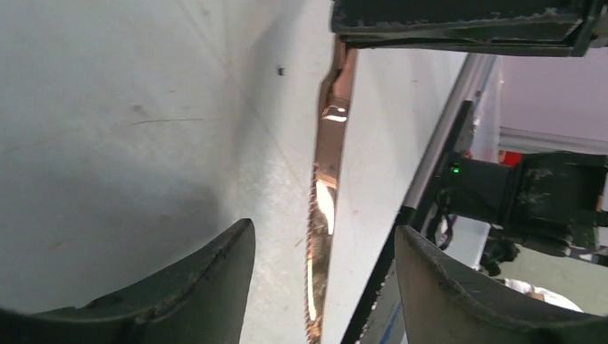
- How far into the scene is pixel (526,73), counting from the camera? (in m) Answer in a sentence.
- Pixel (526,73) sits 0.604 m from the camera.
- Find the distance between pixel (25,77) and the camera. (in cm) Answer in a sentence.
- From the lens, pixel (25,77) is about 9.0 cm away.
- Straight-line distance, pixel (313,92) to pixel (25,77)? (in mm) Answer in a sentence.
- The vector from pixel (313,92) to pixel (25,77) has a length of 118 mm.
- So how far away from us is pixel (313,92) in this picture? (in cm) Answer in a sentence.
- Looking through the camera, pixel (313,92) is about 18.5 cm away.
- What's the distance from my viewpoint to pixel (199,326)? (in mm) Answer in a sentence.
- From the viewpoint of this photo, pixel (199,326) is 85 mm away.
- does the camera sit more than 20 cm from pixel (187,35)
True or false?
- false
